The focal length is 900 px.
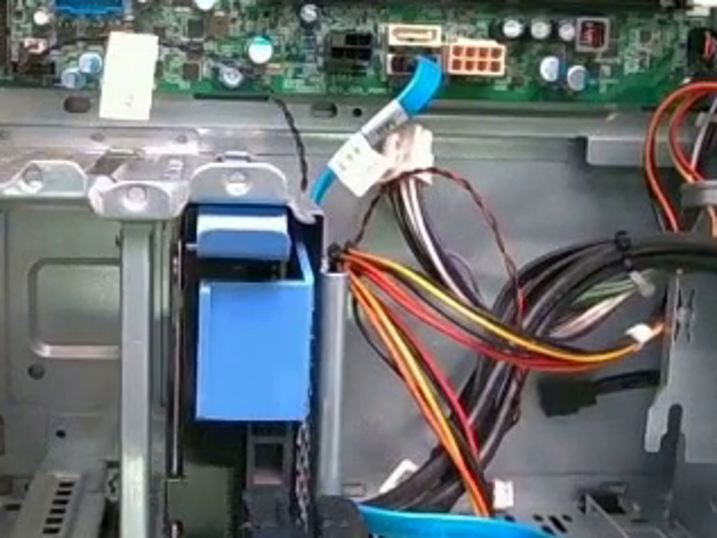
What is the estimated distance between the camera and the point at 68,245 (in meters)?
0.31

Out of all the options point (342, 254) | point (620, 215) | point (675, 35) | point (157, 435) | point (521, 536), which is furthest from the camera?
point (620, 215)

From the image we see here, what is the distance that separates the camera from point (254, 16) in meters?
0.29

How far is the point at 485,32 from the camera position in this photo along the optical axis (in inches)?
11.87

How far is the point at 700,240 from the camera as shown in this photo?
10.80 inches

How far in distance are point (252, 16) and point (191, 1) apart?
0.068ft

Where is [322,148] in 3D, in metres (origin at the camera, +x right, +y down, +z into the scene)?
(-0.013, -0.042, 0.311)

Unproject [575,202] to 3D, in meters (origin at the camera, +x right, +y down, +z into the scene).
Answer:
(0.077, -0.025, 0.332)

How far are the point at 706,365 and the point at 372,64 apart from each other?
5.55 inches

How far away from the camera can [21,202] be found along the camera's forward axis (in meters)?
0.15

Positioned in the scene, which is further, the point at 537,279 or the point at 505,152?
the point at 505,152

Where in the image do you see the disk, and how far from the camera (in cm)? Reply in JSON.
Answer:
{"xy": [254, 346], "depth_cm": 16.5}

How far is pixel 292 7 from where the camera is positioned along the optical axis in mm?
288

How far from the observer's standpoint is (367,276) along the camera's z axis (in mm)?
279

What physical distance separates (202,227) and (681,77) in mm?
220

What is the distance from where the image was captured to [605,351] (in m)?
0.27

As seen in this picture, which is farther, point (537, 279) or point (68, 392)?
point (68, 392)

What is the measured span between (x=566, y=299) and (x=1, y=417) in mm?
199
